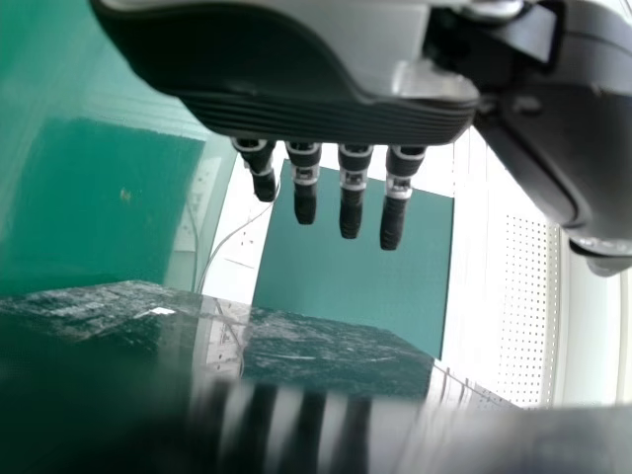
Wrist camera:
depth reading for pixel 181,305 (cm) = 26.0
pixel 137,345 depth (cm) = 15.5
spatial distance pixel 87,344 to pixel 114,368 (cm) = 2.1
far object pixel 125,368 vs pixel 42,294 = pixel 42,294
